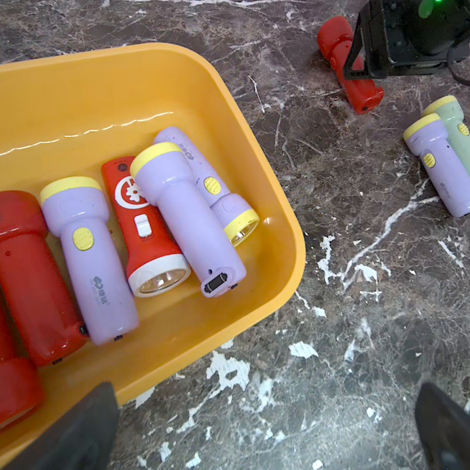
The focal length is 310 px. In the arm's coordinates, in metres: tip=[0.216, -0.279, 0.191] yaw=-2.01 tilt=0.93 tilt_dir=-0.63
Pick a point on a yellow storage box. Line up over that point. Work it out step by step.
Yellow storage box: pixel (27, 66)
Spot straight below the gripper: (210, 384)
Error right in the image ≈ -0.164 m
Error up in the image ≈ 0.210 m
Image right, in the arm's axes = (cos(yaw), sin(yaw)) = (cos(-2.01), sin(-2.01)) = (-0.425, -0.905)
Image up, in the arm's axes = (-sin(yaw), cos(yaw)) = (0.905, -0.425)
Move = error right × image right + error up × image up = -0.164 × (-0.425, -0.905) + 0.210 × (0.905, -0.425) = (0.260, 0.059) m
Target = tip + move = (0.216, -0.279) + (0.260, 0.059) = (0.476, -0.220) m
Distance to move = √(0.260² + 0.059²) = 0.267 m
Lined up before the move (within 0.02 m)? 0.267 ≥ 0.02, so no
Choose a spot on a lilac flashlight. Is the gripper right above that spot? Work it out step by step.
Lilac flashlight: pixel (441, 170)
Spot straight below the gripper: (210, 384)
Error right in the image ≈ 0.252 m
Error up in the image ≈ 0.214 m
Image right, in the arm's axes = (cos(yaw), sin(yaw)) = (cos(-2.01), sin(-2.01)) = (-0.425, -0.905)
Image up, in the arm's axes = (-sin(yaw), cos(yaw)) = (0.905, -0.425)
Move = error right × image right + error up × image up = 0.252 × (-0.425, -0.905) + 0.214 × (0.905, -0.425) = (0.087, -0.319) m
Target = tip + move = (0.216, -0.279) + (0.087, -0.319) = (0.303, -0.598) m
Distance to move = √(0.087² + (-0.319)²) = 0.331 m
Lined up (within 0.02 m)? 0.331 ≥ 0.02, so no
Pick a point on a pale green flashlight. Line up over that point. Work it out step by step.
Pale green flashlight: pixel (462, 146)
Spot straight below the gripper: (210, 384)
Error right in the image ≈ 0.282 m
Error up in the image ≈ 0.244 m
Image right, in the arm's axes = (cos(yaw), sin(yaw)) = (cos(-2.01), sin(-2.01)) = (-0.425, -0.905)
Image up, in the arm's axes = (-sin(yaw), cos(yaw)) = (0.905, -0.425)
Move = error right × image right + error up × image up = 0.282 × (-0.425, -0.905) + 0.244 × (0.905, -0.425) = (0.101, -0.359) m
Target = tip + move = (0.216, -0.279) + (0.101, -0.359) = (0.317, -0.638) m
Distance to move = √(0.101² + (-0.359)²) = 0.373 m
Lined up before the move (within 0.02 m)? 0.373 ≥ 0.02, so no
